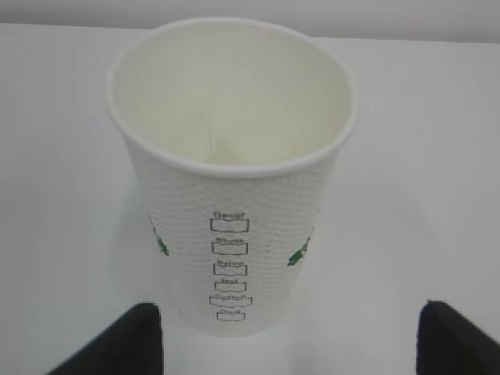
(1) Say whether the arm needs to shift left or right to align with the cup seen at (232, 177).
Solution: Left.
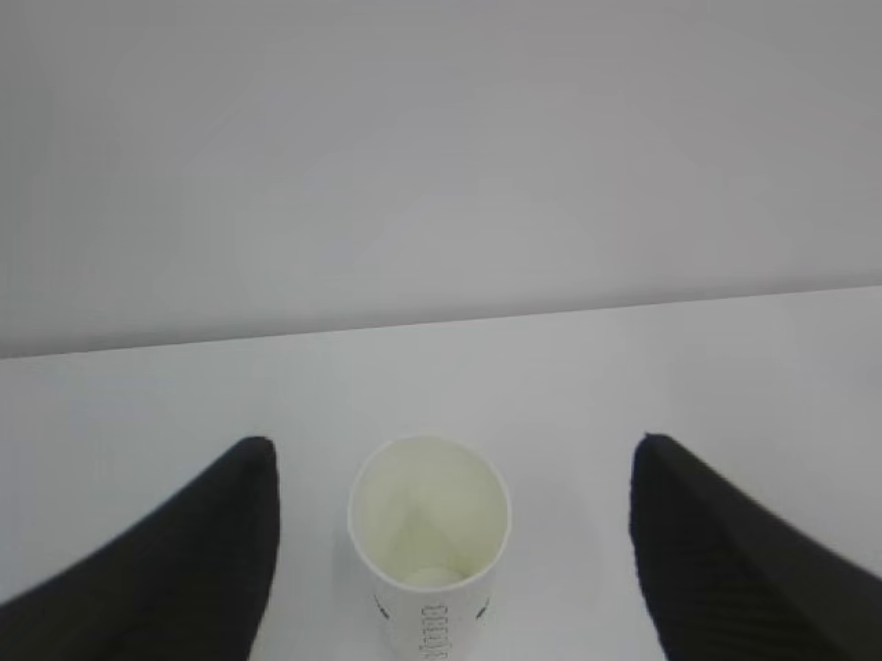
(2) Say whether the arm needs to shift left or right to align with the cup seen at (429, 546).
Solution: Left.
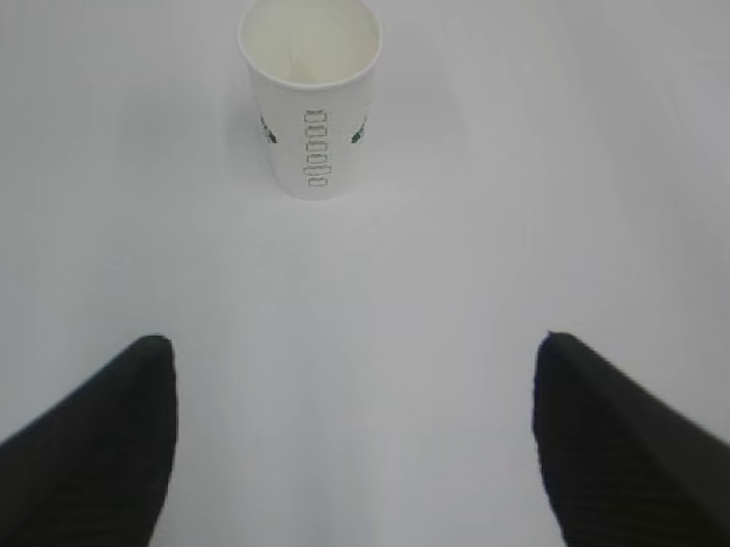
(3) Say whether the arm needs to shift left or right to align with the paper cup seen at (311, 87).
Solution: Left.
